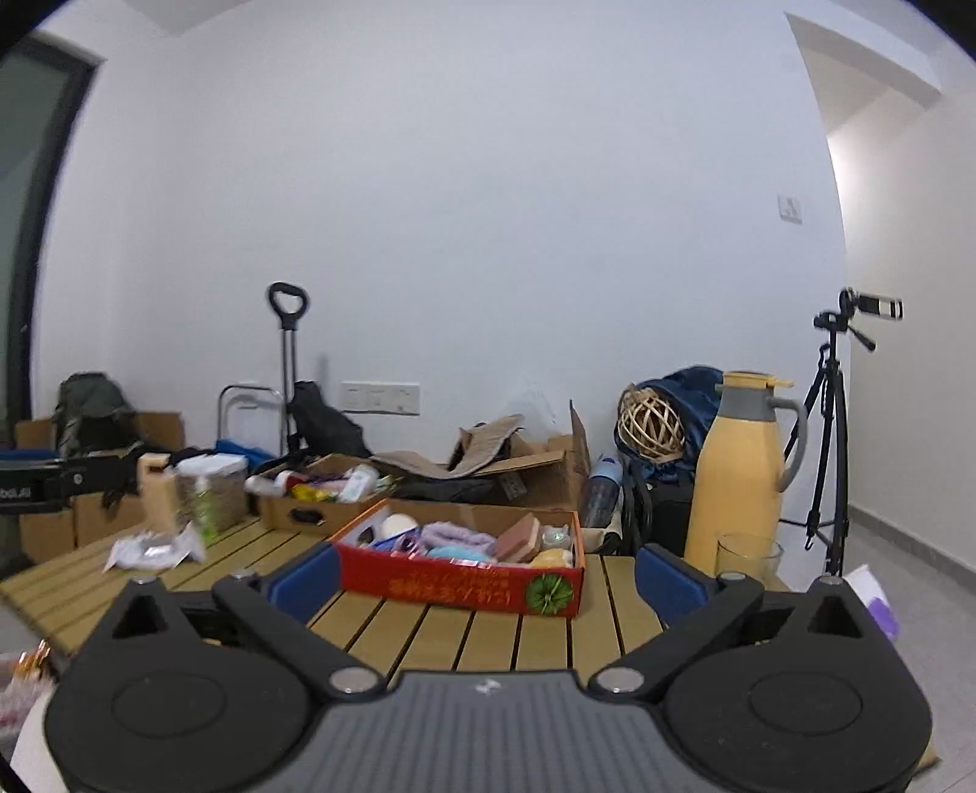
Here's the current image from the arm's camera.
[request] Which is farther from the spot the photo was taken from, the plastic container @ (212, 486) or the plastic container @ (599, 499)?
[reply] the plastic container @ (599, 499)
